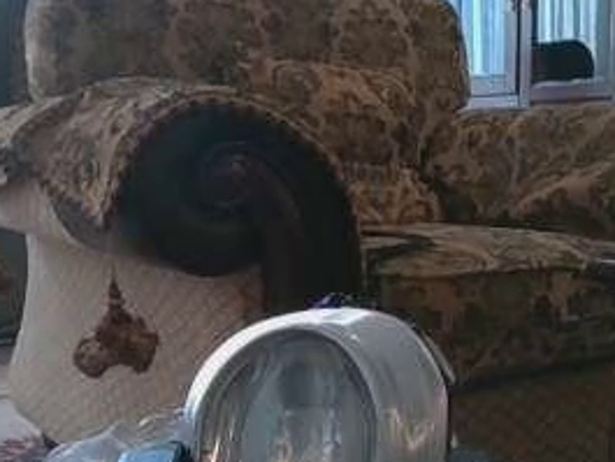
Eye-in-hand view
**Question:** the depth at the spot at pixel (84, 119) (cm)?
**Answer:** 114.2

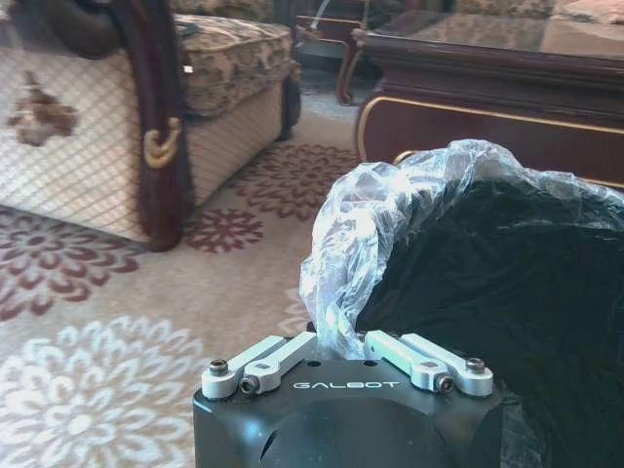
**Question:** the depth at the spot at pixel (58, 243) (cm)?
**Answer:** 98.3

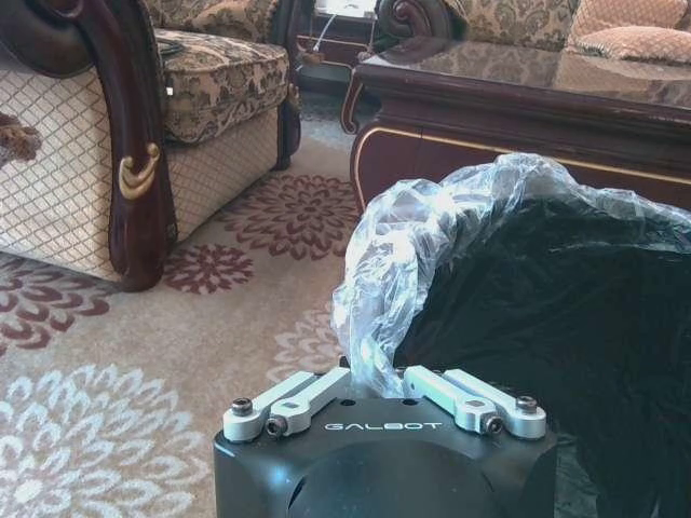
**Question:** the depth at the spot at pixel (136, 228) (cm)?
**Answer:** 87.0

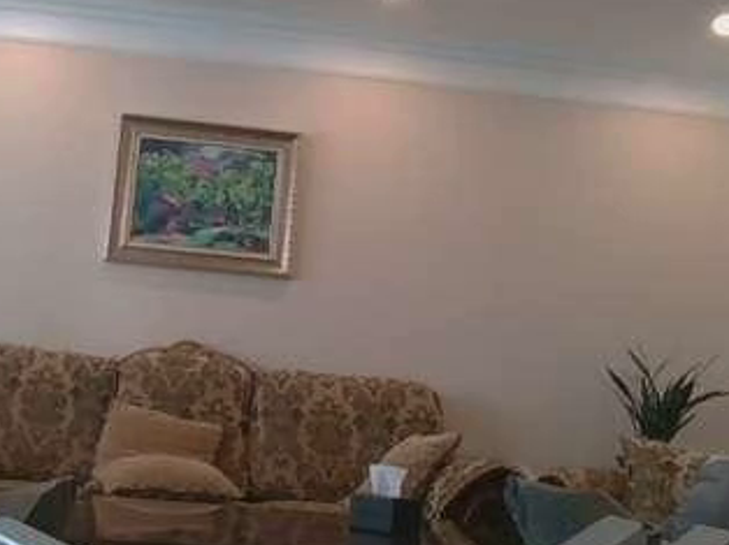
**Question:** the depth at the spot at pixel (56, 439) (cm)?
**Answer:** 338.7

